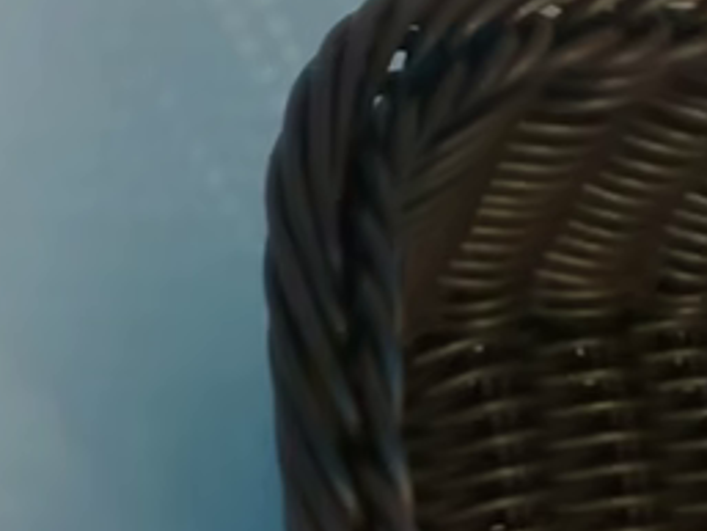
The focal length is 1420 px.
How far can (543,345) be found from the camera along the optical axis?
0.706 feet

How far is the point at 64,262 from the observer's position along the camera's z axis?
0.705 feet

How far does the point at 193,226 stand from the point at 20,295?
0.090 ft

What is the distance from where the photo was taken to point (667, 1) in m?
0.16

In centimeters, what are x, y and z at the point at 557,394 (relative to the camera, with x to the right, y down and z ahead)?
(3.1, 2.0, 21.4)

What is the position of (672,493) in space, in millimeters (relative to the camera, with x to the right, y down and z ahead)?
(49, 35, 216)

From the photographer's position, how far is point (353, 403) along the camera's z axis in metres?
0.14

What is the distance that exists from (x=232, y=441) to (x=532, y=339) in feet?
0.16

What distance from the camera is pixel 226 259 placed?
220 millimetres

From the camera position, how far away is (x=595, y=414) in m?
0.21

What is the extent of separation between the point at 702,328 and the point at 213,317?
7.6cm

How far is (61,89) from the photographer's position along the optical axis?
0.711 ft

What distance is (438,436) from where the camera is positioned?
211 millimetres

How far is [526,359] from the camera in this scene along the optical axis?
0.704 feet

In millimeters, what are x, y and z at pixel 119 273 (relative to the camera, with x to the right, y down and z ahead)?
(-35, 1, 216)

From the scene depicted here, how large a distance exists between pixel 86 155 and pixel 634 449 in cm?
9.4

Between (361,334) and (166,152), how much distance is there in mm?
85
